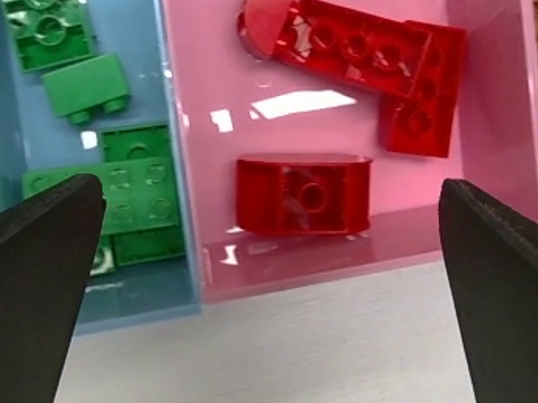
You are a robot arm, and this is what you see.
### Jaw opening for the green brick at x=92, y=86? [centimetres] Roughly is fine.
Roughly 2 centimetres

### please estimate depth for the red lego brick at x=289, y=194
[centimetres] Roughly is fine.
Roughly 27 centimetres

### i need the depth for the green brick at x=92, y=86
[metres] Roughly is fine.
Roughly 0.26 metres

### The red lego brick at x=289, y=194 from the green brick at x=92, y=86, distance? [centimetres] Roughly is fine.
Roughly 10 centimetres

